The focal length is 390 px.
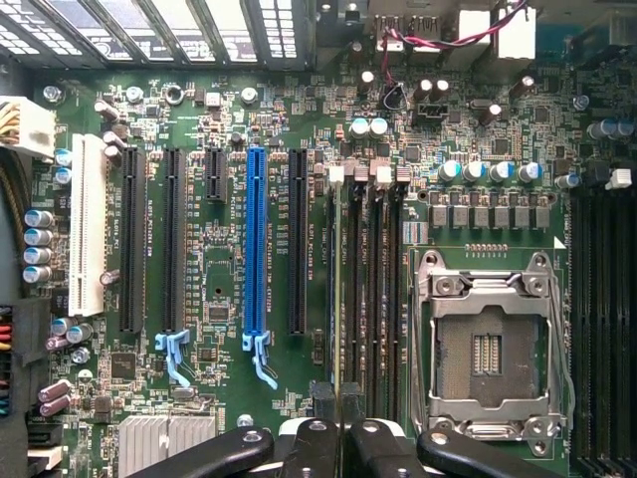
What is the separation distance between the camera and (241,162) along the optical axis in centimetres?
19.9

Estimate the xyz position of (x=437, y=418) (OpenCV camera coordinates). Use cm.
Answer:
(5.9, 8.7, 19.2)

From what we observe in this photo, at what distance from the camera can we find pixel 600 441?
0.639 ft

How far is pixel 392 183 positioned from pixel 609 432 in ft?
0.548

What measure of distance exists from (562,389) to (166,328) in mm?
200

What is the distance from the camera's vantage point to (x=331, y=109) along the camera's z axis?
0.200 metres

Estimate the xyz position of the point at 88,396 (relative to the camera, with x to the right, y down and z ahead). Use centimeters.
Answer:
(-11.6, 7.7, 19.5)

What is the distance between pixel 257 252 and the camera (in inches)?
7.50

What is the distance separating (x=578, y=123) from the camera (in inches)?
7.95

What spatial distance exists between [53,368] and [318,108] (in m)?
0.188

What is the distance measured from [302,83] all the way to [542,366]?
18.9cm

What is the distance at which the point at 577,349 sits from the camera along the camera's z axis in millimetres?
197

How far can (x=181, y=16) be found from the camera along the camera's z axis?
0.157 m

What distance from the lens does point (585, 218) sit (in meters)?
0.198

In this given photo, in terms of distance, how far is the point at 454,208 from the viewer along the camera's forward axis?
0.195m

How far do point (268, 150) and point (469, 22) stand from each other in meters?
0.109

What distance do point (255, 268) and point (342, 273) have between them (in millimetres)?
43

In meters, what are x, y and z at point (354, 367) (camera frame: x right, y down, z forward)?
(0.019, 0.062, 0.195)
